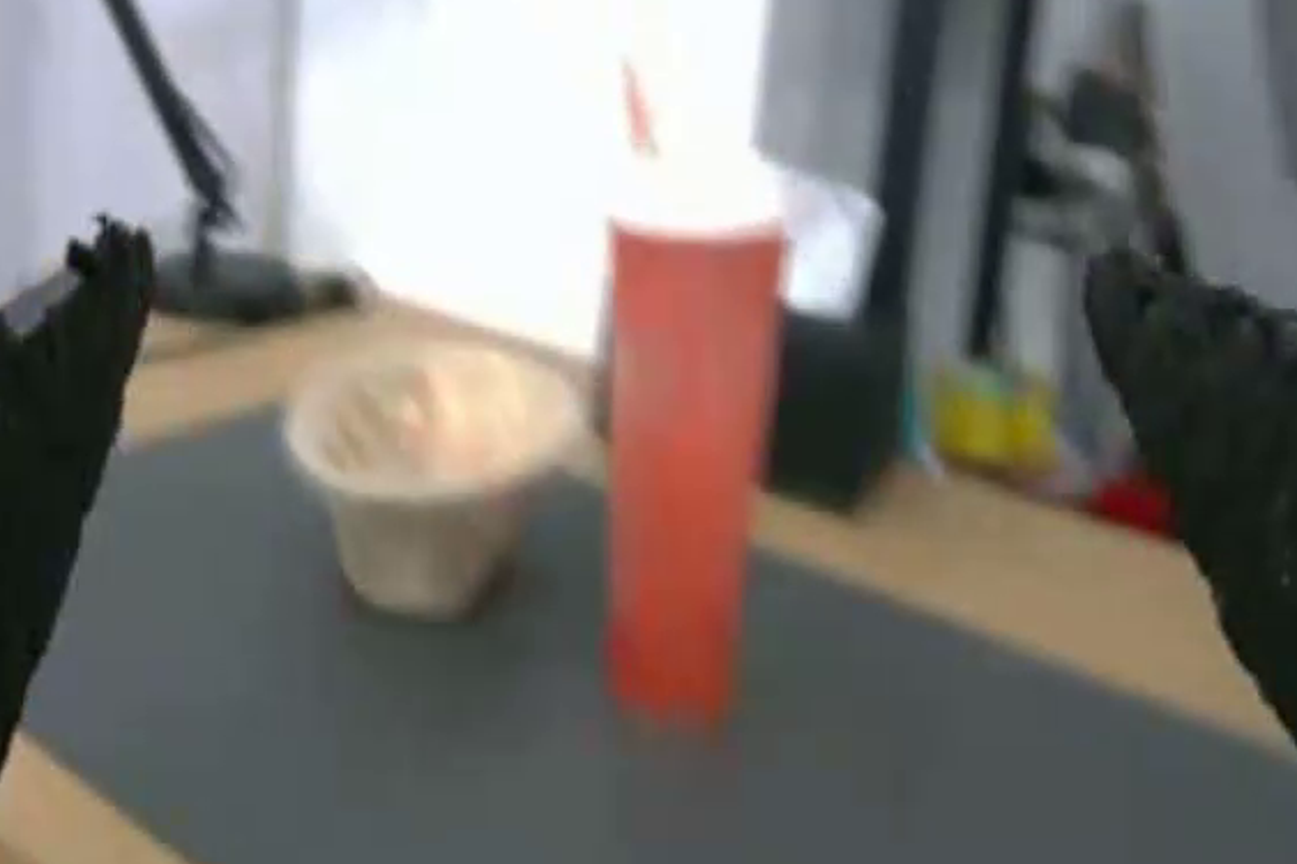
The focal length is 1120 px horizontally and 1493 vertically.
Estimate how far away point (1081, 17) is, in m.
2.76
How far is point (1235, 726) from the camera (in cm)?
58.2
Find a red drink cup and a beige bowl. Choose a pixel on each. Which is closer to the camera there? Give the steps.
Red drink cup: at (694, 233), depth ≈ 46.5 cm
Beige bowl: at (431, 441), depth ≈ 68.1 cm
Comparison: 46.5 < 68.1
Answer: red drink cup
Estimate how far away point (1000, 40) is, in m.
1.42
